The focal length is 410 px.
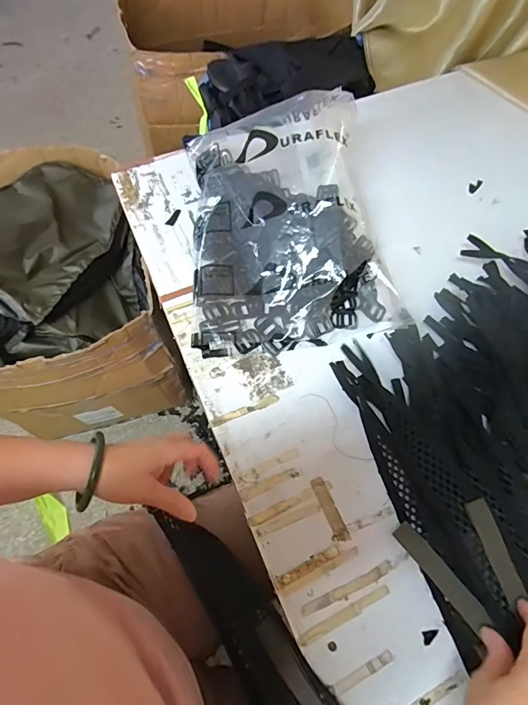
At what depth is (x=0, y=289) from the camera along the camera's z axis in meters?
0.754

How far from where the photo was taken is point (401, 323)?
51.1 cm

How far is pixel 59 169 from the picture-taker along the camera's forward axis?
0.996 meters

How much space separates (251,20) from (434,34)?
2.487 feet

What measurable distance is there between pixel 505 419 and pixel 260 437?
0.268 m

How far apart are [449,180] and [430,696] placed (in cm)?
67.1

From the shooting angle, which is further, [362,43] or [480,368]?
[362,43]

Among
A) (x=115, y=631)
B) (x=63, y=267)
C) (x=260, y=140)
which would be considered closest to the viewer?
(x=115, y=631)

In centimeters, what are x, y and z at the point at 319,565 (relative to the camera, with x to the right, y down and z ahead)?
(5.6, 21.7, 41.5)

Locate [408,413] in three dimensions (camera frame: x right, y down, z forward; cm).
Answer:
(16.6, 7.0, 46.7)

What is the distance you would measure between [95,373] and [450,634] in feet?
2.464

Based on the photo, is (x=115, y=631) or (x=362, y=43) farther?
(x=362, y=43)

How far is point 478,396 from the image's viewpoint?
458mm

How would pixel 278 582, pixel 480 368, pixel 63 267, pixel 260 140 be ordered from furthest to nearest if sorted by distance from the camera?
pixel 63 267
pixel 260 140
pixel 480 368
pixel 278 582

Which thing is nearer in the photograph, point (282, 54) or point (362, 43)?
point (282, 54)

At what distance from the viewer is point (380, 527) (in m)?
0.431

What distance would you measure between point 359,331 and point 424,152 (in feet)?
1.219

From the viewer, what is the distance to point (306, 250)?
0.506 metres

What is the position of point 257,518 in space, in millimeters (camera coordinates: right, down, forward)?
(-7, 178, 433)

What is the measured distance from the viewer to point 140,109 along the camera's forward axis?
1199mm

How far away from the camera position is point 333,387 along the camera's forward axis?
50.2 cm

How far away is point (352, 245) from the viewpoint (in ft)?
1.910

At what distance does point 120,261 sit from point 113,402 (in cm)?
35.3
